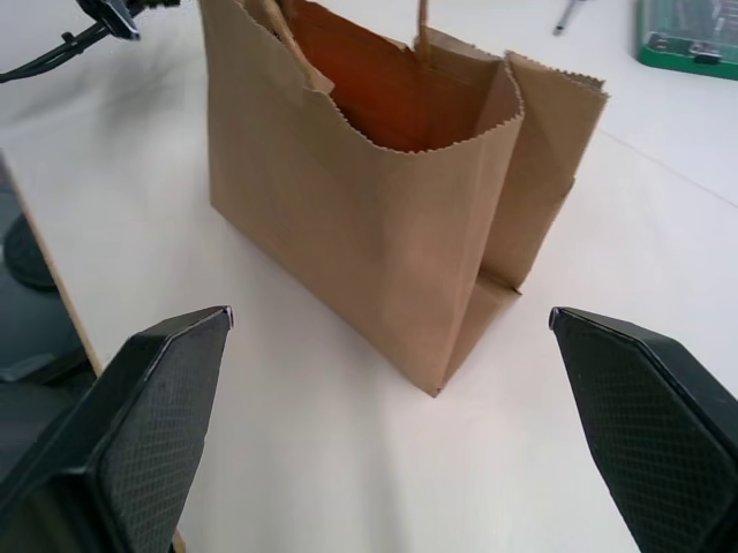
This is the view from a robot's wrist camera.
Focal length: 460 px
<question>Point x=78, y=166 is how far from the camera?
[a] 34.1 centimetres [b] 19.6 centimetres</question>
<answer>a</answer>
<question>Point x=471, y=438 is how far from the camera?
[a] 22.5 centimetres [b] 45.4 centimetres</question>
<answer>a</answer>
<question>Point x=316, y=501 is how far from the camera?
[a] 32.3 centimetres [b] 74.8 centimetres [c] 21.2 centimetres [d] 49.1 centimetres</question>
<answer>c</answer>
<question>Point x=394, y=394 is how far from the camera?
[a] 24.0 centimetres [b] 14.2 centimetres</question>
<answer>a</answer>
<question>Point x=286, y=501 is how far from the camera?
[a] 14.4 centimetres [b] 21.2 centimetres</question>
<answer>b</answer>
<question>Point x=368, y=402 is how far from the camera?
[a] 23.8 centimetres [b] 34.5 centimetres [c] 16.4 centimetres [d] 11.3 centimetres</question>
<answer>a</answer>
